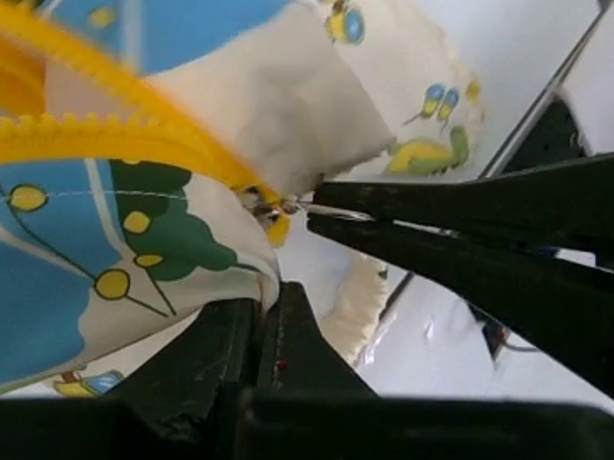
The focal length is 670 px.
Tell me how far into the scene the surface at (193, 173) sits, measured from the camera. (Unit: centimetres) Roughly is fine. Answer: ~12 centimetres
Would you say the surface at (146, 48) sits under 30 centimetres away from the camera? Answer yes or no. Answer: yes
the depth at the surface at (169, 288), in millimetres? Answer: ~122 millimetres
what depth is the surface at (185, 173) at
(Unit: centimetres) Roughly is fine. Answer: ~12 centimetres
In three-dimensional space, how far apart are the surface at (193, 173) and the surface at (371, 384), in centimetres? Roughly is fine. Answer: ~33 centimetres
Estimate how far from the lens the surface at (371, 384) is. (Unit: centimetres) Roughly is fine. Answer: ~43 centimetres
